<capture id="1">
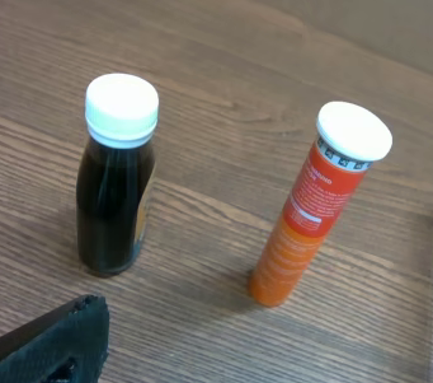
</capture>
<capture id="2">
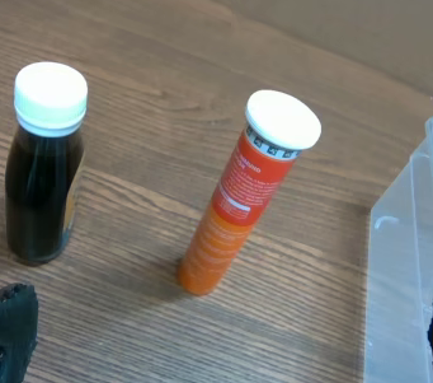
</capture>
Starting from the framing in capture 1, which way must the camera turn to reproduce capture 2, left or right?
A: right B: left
A
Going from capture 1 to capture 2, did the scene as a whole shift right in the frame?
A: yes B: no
B
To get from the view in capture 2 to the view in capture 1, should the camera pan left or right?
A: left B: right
A
